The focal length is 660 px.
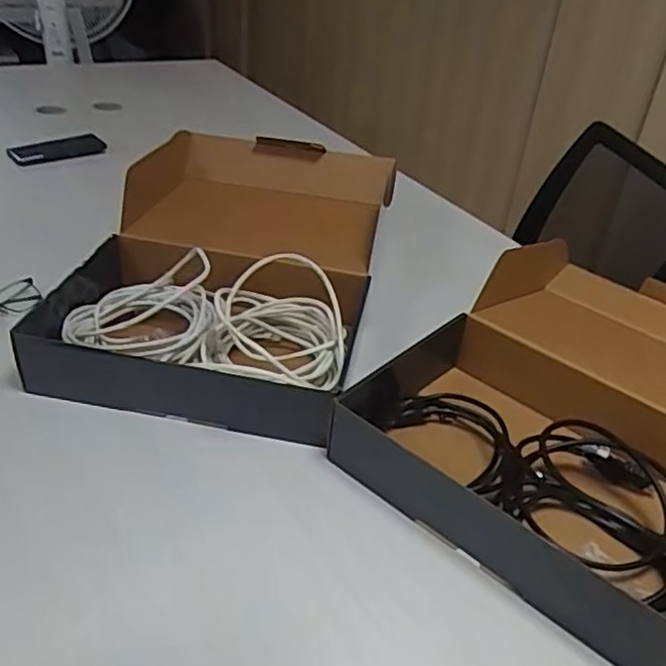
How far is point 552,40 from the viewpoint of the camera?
96.69 inches

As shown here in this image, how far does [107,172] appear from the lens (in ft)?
4.04

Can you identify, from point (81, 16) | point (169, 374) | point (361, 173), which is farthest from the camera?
point (81, 16)

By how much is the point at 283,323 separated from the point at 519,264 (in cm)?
30.7

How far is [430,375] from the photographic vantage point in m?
0.75

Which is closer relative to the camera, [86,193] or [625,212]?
[86,193]

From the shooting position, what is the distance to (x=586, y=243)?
76.93 inches

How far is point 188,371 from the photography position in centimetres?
65.5

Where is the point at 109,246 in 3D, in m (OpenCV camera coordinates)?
(-0.289, -0.112, 0.858)

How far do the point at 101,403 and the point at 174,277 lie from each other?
0.20 meters

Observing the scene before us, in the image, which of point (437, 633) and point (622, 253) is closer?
point (437, 633)

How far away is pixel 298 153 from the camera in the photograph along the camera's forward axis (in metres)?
1.07

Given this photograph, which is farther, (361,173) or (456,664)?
(361,173)

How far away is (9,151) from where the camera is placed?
1.25 m

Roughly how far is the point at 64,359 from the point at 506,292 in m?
0.53

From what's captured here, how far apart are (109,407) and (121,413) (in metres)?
0.01

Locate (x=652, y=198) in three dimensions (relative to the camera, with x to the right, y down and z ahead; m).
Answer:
(0.865, -0.366, 1.760)

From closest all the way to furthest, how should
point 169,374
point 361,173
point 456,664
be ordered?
point 456,664, point 169,374, point 361,173

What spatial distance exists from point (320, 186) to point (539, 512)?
0.64 m

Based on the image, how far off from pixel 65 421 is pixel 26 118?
1.03 meters

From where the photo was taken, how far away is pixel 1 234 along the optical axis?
1.24 metres

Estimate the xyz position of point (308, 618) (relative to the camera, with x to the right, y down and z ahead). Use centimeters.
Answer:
(-2.0, 22.8, 53.0)

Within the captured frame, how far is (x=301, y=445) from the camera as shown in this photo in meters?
0.68
